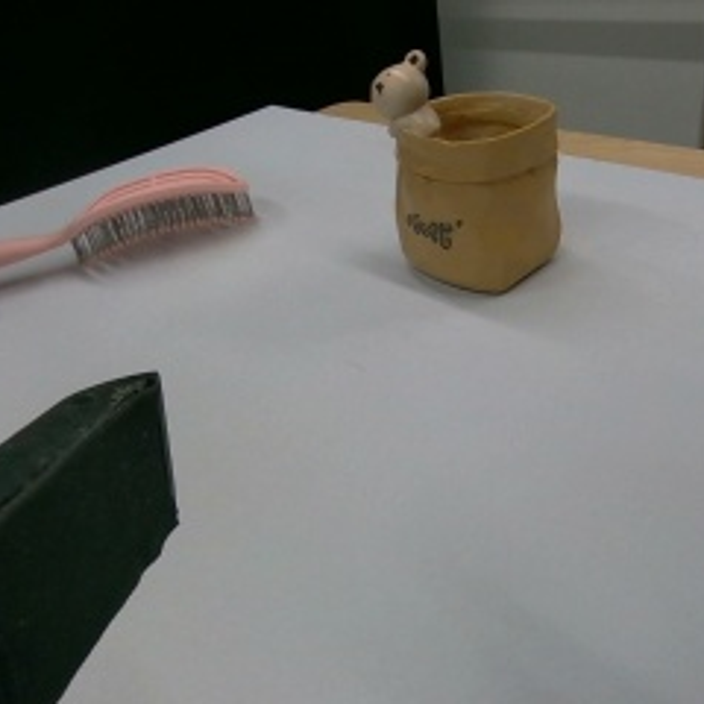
I'd like to know the width of the tan pouch-shaped cup. Round it. 8 cm.
